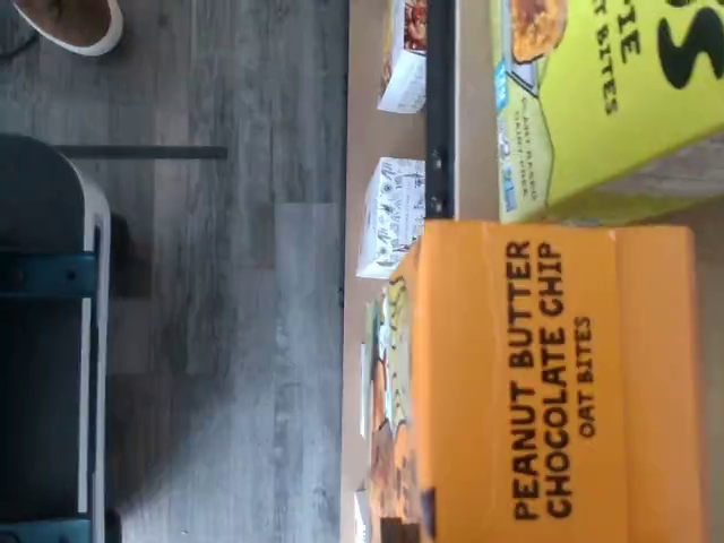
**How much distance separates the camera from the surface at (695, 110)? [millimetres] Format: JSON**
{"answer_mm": 163}

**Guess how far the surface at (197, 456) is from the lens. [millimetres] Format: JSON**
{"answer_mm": 967}

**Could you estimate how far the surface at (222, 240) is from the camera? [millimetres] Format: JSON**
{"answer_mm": 998}

